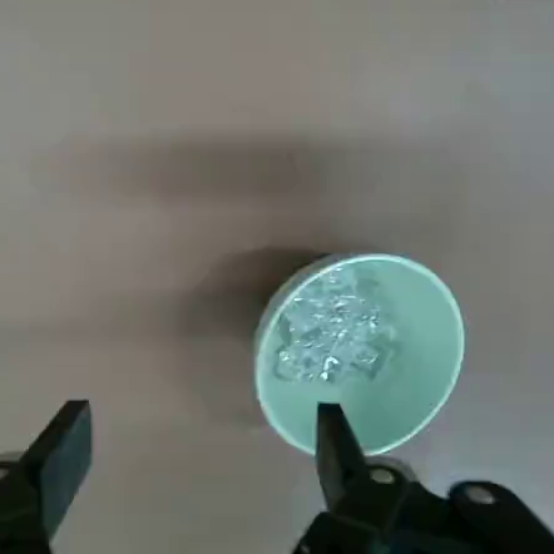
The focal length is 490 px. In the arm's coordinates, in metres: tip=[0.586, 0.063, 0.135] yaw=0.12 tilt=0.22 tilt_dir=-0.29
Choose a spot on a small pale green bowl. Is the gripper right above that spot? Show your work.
Small pale green bowl: pixel (389, 406)
Spot straight below the gripper: (174, 299)
Gap right in the picture ≈ 0.113 m
Gap up in the picture ≈ -0.054 m
Picture right, in the arm's axes = (cos(yaw), sin(yaw)) = (cos(0.12), sin(0.12)) = (0.993, 0.120)
Picture up, in the arm's axes = (-sin(yaw), cos(yaw)) = (-0.120, 0.993)
Move = gap right × picture right + gap up × picture up = 0.113 × (0.993, 0.120) + (-0.054) × (-0.120, 0.993) = (0.119, -0.040) m
New position = tip + move = (0.586, 0.063) + (0.119, -0.040) = (0.705, 0.023) m
Length of the move = √(0.119² + (-0.040)²) = 0.126 m
Lined up (within 0.02 m)? 0.126 ≥ 0.02, so no
